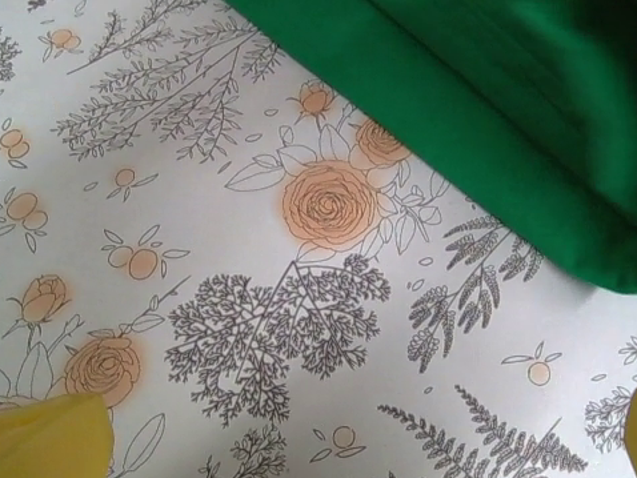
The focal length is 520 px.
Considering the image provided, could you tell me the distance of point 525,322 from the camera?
190 mm

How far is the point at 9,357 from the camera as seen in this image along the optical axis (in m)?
0.199

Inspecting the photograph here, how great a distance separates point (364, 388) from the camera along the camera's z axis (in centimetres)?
18.5

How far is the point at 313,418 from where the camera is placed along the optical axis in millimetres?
182

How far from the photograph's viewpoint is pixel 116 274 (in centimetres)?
20.9

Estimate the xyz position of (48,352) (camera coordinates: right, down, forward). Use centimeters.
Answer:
(-9.9, 4.2, 19.9)

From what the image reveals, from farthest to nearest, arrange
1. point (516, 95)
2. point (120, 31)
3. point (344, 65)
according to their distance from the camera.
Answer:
point (120, 31), point (344, 65), point (516, 95)

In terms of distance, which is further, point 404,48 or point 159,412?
point 404,48

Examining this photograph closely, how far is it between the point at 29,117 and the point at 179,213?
9.1 cm

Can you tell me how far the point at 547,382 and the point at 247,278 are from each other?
0.117 meters

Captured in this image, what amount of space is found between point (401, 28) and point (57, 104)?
165 mm

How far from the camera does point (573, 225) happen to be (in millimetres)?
201

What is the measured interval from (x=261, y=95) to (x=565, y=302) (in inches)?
6.26

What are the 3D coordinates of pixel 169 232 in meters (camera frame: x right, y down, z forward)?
(-0.060, -0.003, 0.215)

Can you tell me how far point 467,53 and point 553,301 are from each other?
4.38 inches

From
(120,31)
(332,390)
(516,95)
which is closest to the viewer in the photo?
(332,390)

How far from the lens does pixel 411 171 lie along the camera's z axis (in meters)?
0.220

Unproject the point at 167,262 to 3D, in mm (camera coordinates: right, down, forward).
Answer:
(-59, 9, 210)

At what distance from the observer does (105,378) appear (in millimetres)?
193

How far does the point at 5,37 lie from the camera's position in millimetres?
266

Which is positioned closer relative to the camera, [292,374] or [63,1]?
[292,374]

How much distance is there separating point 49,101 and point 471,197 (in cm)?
19.7

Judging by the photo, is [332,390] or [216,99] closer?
[332,390]
